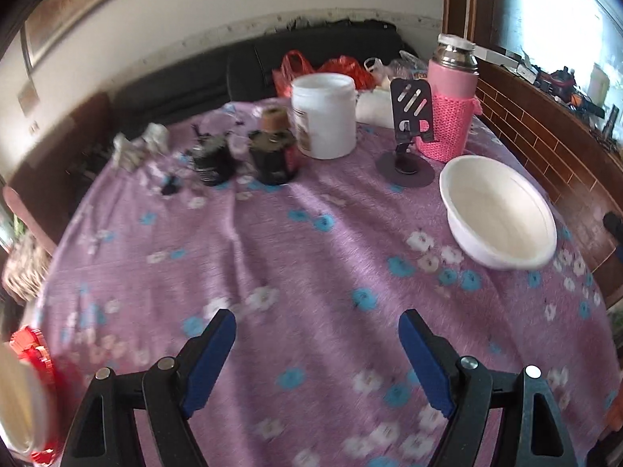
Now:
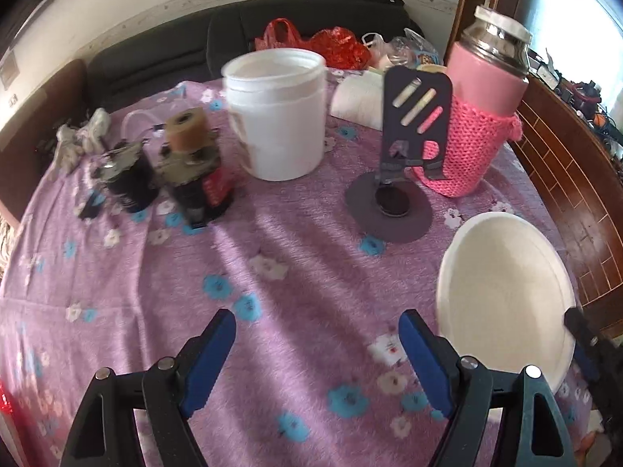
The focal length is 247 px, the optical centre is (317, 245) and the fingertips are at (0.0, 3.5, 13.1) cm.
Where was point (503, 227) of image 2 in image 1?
[479, 165]
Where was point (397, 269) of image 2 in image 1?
[416, 198]
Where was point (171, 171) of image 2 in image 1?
[259, 145]
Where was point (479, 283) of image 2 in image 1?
[473, 202]
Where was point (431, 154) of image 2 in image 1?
[425, 128]
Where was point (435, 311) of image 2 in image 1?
[446, 220]
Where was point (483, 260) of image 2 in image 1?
[471, 187]
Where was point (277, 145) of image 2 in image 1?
[329, 133]
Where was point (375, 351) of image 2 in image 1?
[411, 243]
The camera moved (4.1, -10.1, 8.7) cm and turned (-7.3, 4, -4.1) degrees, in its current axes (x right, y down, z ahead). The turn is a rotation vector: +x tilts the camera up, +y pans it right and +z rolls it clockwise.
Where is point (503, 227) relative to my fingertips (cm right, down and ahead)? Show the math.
Match in image 1: (479, 165)
Lens distortion: too large to triangulate
Estimated depth ≈ 15.4 cm
Right of the camera ≈ 14.7 cm
Down from the camera ≈ -1.4 cm
Offset = (right, down, depth) − fingertips = (14.7, -1.4, 15.4) − (0.0, 3.5, 13.1) = (14.7, -4.9, 2.3) cm
Is that point where the fingertips would close? no
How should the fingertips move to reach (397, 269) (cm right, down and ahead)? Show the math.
Match in image 1: (416, 198)
Lens distortion: small
Without the rotation = (416, 198) rotated by (7.3, -4, 4.1) degrees = (403, 173)
Parallax in y = 173 − 269 = -96 px
Pixels from centre = 173 − 245 = -72 px
Depth = (focal length × move down − pixels from centre × move ahead) ÷ parallax = (247 × (-10.1) − (-72) × 8.7) ÷ (-96) = (-2494.7 − (-626.4)) ÷ (-96) = -1868.3 ÷ (-96) = 19.5 cm
Right of the camera ≈ 6.5 cm
Down from the camera ≈ 2.0 cm
Offset = (right, down, depth) − fingertips = (6.5, 2.0, 19.5) − (0.0, 3.5, 13.1) = (6.5, -1.5, 6.4) cm
Is that point where the fingertips would close? no
